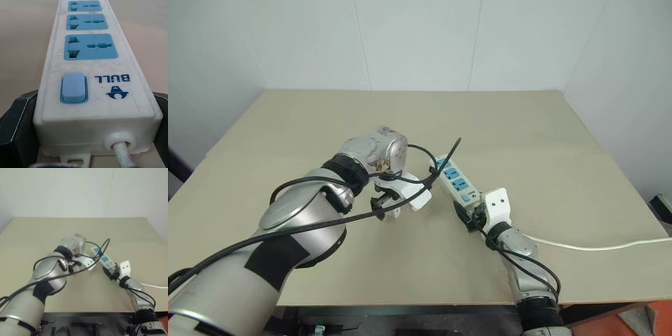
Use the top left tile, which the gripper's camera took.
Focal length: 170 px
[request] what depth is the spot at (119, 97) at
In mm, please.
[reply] 77 millimetres
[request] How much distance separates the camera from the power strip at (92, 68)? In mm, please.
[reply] 91 millimetres
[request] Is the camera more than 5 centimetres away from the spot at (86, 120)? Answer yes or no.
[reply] yes
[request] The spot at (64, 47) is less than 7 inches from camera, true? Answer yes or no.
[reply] yes
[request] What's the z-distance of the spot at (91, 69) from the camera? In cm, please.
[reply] 9.0 centimetres
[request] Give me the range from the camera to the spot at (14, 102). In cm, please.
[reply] 7.4 centimetres
